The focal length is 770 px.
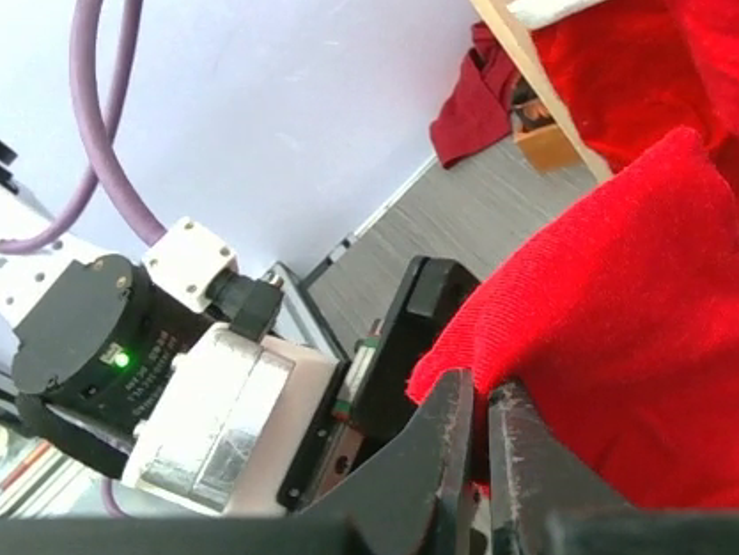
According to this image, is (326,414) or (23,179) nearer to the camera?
(326,414)

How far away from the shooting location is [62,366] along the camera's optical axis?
26.2 centimetres

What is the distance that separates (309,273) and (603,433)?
79.8 cm

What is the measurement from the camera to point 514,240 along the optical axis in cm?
70.8

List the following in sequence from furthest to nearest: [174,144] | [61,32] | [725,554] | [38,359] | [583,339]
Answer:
[174,144], [61,32], [38,359], [583,339], [725,554]

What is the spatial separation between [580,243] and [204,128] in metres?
0.776

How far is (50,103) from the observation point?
0.810m

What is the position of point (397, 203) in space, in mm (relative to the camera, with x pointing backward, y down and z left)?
(-880, -84, -36)

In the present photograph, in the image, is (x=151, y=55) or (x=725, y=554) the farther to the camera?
(x=151, y=55)

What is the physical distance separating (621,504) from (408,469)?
27 millimetres

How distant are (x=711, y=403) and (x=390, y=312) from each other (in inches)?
4.60

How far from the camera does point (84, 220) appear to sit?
875 mm

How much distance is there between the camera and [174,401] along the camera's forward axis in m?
0.207

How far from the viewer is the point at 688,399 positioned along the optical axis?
0.159m

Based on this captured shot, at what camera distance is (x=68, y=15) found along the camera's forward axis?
77.8 cm

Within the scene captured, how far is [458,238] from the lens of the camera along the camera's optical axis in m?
0.769

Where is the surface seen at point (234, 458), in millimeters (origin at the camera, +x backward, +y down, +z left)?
(-208, 47, 34)

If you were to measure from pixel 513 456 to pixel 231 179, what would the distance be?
2.753ft

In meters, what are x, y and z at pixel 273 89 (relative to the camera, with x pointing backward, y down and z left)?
(-0.874, -0.207, 0.100)

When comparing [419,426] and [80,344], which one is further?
[80,344]

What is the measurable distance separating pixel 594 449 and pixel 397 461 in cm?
7.2

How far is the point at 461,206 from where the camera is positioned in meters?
0.795

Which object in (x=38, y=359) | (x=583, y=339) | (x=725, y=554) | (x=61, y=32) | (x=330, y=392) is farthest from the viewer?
(x=61, y=32)
